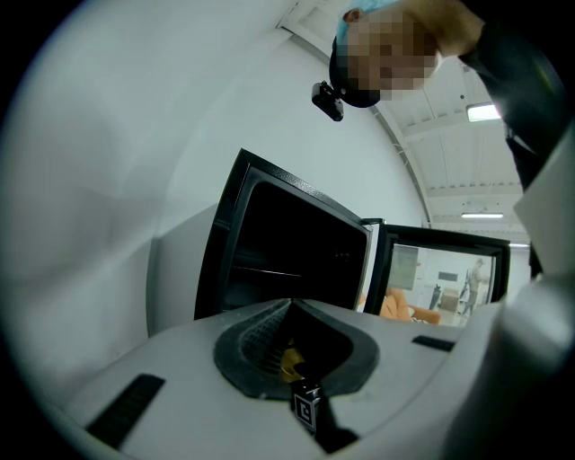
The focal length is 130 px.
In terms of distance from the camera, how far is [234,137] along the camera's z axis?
438 mm

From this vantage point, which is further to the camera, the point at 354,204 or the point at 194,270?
the point at 354,204

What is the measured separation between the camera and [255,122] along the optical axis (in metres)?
0.478

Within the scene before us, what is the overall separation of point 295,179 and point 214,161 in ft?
1.205

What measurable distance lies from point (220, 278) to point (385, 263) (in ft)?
1.128

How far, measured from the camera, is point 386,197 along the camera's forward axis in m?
1.183

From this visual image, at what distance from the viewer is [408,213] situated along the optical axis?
5.443ft

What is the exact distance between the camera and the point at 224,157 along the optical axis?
42.8 cm

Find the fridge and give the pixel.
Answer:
[287,261]

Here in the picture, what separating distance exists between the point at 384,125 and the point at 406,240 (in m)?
1.930

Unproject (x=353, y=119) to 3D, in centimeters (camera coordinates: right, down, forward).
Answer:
(53.9, -90.8, 87.1)

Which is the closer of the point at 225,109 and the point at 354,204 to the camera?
the point at 225,109

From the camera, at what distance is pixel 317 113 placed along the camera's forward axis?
2.176ft

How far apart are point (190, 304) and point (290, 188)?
50.6 cm

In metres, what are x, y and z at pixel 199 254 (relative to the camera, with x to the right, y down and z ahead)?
(-0.296, 0.082, 0.401)

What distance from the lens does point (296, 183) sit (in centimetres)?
21.7

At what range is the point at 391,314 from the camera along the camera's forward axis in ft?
2.970

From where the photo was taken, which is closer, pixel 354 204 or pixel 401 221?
pixel 354 204
